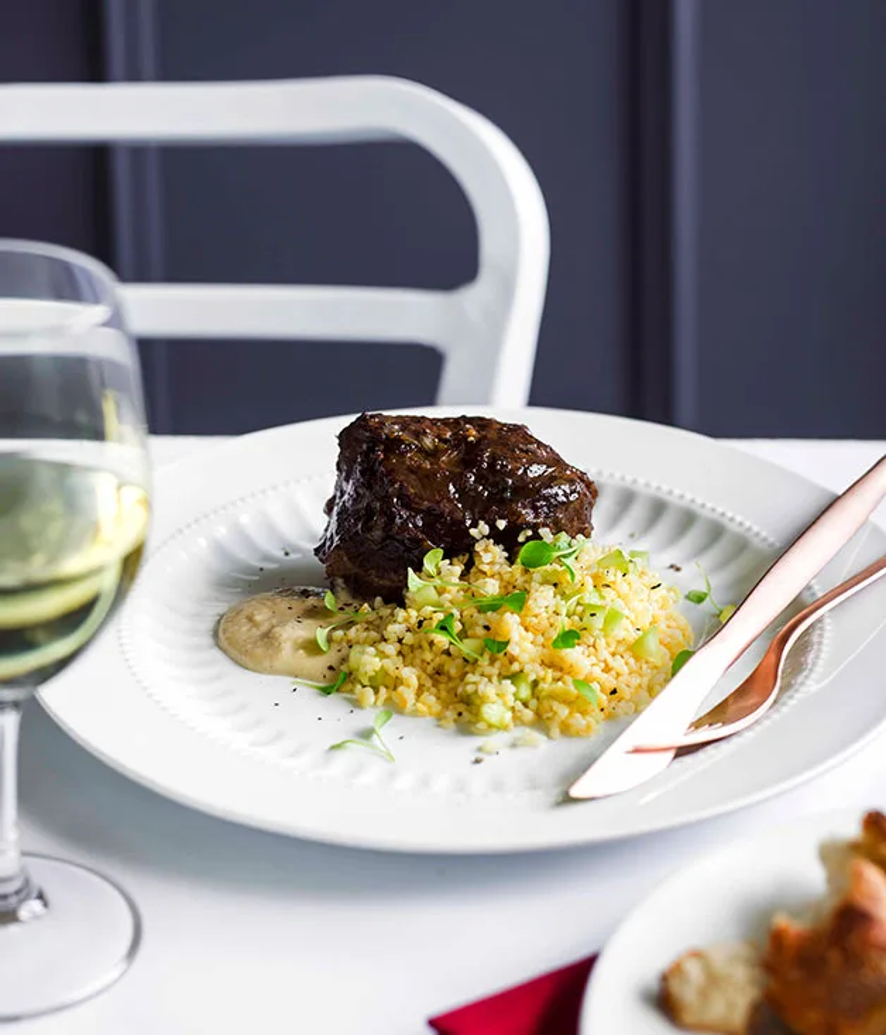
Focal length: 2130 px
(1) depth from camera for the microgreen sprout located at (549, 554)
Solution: Approx. 79.9 cm
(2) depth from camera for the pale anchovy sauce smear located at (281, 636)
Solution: Approx. 77.4 cm
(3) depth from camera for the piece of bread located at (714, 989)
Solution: Approx. 52.7 cm
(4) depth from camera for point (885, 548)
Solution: Approx. 79.4 cm
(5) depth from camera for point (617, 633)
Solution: Approx. 76.1 cm
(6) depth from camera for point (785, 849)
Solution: Approx. 57.6 cm
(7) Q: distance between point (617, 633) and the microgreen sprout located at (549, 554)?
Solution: Approx. 5.2 cm
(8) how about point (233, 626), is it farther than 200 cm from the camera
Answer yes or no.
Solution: No
